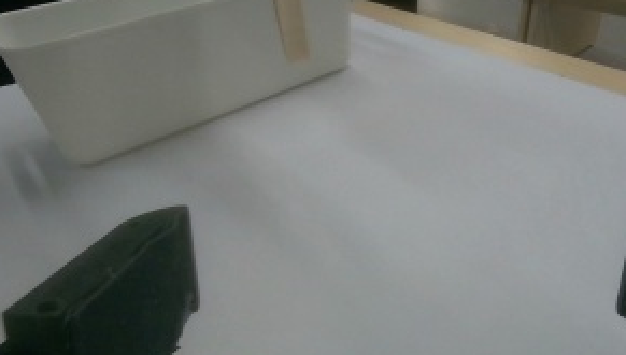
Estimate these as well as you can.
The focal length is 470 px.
Range to the point at (x=328, y=285)? In cm, please. Tell me briefly.

The camera is 24.7 centimeters from the point at (x=328, y=285).

Range to the point at (x=491, y=293)? In cm, please. Tell me briefly.

The camera is 22.7 centimeters from the point at (x=491, y=293).

Range to the point at (x=579, y=270)? In cm, please. Tell me briefly.

The camera is 23.1 centimeters from the point at (x=579, y=270).

Range to the point at (x=547, y=250)? In cm, please. Tell me briefly.

The camera is 24.4 centimeters from the point at (x=547, y=250).

Range to the point at (x=452, y=310)? In cm, please. Tell me briefly.

The camera is 22.3 centimeters from the point at (x=452, y=310).

Range to the point at (x=155, y=351)? In cm, please. Tell me briefly.

The camera is 7.7 centimeters from the point at (x=155, y=351).

depth of the point at (x=472, y=222)
In cm, please. Tell me briefly.

27.1 centimeters or so.

